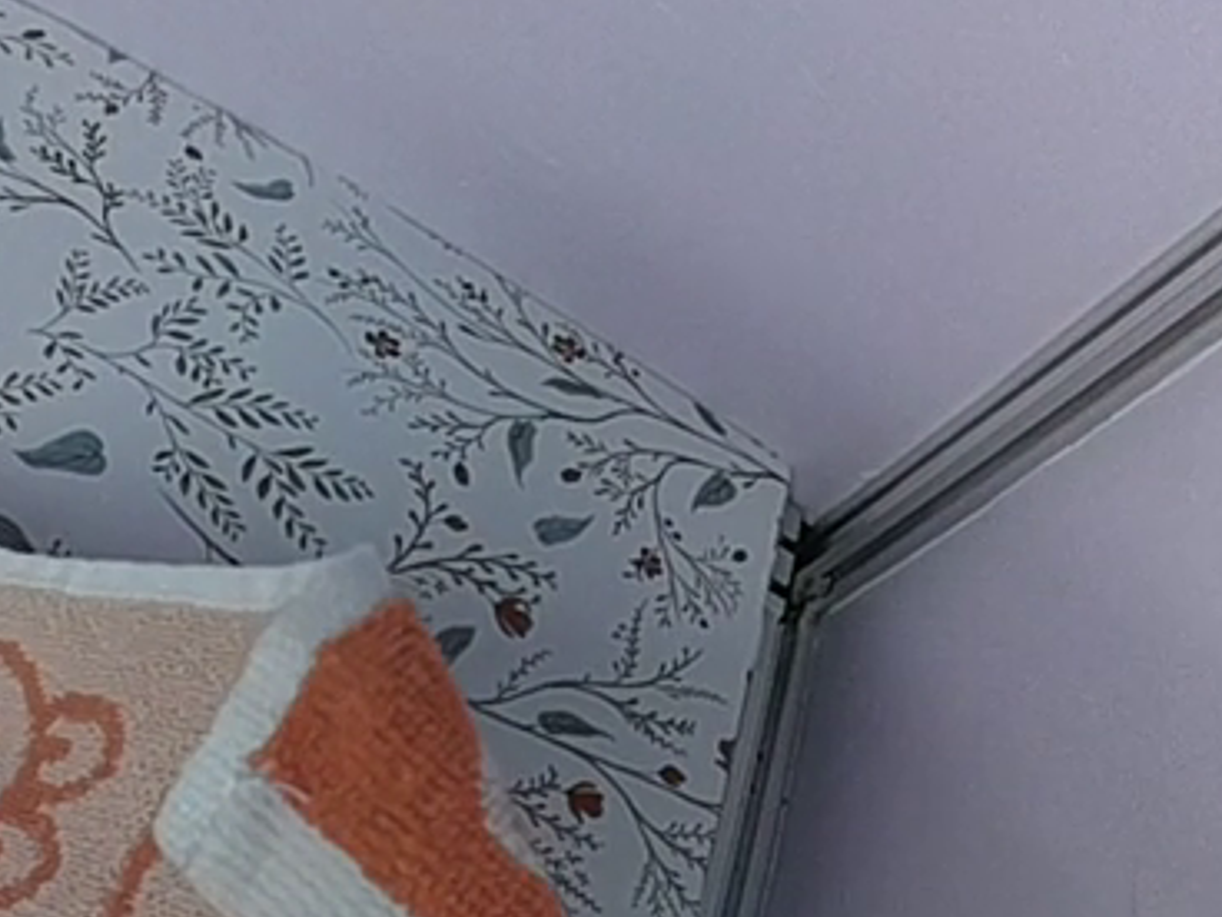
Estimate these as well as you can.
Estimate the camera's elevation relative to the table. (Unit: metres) 0.335 m
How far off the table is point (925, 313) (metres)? 0.113 m
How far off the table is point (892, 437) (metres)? 0.050 m
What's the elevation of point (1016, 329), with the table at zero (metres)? 0.136 m
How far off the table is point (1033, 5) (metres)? 0.247 m
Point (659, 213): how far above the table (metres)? 0.075 m
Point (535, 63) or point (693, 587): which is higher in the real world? Point (535, 63)
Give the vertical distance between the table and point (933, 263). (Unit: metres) 0.135 m
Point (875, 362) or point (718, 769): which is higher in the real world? Point (875, 362)
